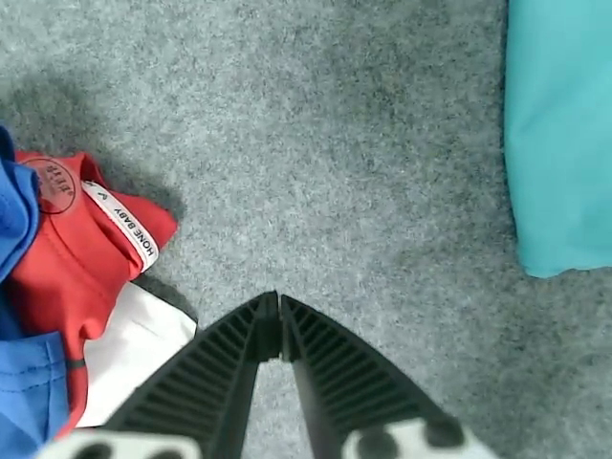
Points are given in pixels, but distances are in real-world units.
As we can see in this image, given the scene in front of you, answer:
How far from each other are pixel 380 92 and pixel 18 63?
0.605 feet

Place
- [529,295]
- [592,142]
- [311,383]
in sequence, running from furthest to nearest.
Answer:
[529,295]
[592,142]
[311,383]

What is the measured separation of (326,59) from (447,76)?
0.193ft

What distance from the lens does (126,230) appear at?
19.6cm

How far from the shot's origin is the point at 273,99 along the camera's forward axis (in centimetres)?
21.6

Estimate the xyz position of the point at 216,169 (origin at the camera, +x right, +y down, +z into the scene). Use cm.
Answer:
(-4.5, -3.2, 22.4)

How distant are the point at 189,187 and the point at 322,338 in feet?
0.47

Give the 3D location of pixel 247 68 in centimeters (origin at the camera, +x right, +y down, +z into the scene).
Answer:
(-2.8, -8.0, 21.4)

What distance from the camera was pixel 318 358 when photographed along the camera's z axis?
0.10m

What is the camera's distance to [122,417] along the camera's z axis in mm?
81

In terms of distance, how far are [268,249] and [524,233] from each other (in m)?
0.13

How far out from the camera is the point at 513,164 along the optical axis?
0.21 metres

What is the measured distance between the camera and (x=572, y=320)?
22.6 cm

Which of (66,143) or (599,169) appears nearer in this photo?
(599,169)

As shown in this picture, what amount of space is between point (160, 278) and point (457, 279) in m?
0.16

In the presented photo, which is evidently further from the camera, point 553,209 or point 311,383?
point 553,209

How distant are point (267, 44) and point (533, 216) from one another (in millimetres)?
153

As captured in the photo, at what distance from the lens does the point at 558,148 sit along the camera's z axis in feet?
0.66

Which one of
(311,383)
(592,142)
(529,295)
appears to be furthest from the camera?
(529,295)

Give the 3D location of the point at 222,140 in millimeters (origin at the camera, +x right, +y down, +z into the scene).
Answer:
(-42, -46, 221)

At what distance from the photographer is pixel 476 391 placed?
9.30 inches

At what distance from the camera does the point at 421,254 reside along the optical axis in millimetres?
225
